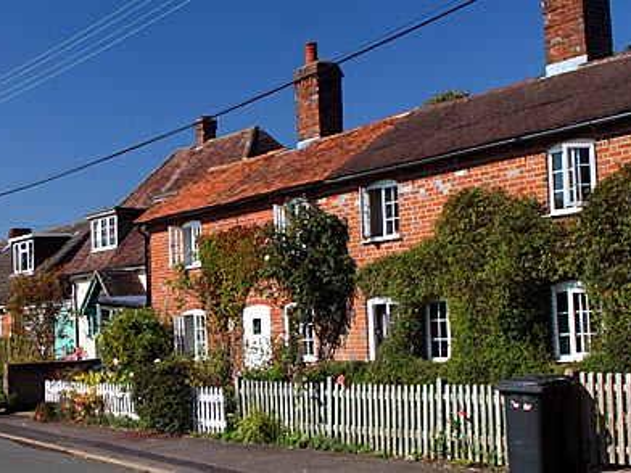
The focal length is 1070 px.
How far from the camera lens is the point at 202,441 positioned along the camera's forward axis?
17.6 meters

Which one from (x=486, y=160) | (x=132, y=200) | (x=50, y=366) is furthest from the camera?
(x=132, y=200)

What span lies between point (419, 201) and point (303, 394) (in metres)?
4.62

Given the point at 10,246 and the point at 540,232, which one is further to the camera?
the point at 10,246

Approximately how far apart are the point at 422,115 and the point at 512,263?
6768 millimetres

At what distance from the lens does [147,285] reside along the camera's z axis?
92.4ft

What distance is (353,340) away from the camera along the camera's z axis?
67.9 feet

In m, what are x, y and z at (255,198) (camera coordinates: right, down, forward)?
(-1.33, -0.83, 23.53)

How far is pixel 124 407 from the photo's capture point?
20.6 metres

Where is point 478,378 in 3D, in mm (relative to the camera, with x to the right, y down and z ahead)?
(2544, 2223, 16888)

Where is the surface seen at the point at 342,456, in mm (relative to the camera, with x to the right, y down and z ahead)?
(369, 3079, 15084)

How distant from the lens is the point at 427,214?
19.1 meters

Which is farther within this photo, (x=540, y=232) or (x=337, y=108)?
(x=337, y=108)

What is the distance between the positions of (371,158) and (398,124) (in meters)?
2.13

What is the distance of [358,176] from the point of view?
20756 mm

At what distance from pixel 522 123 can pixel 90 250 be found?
22.8 metres

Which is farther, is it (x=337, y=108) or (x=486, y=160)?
(x=337, y=108)

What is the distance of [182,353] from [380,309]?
737 centimetres

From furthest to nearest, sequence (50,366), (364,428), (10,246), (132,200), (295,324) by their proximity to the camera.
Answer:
(10,246) > (132,200) > (50,366) > (295,324) > (364,428)

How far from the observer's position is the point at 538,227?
16627mm

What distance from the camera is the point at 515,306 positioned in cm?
1661

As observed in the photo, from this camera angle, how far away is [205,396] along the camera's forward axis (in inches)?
727

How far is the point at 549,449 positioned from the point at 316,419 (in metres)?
4.94
